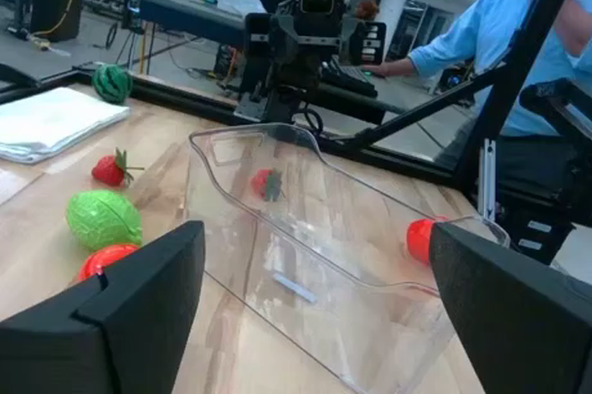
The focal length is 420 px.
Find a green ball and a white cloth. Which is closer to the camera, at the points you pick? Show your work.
Green ball: at (111, 79), depth ≈ 69.2 cm
White cloth: at (22, 130), depth ≈ 48.2 cm
Comparison: 48.2 < 69.2
Closer to the camera: white cloth
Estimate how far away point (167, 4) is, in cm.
115.3
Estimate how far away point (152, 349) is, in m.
0.07
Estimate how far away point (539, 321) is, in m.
0.07
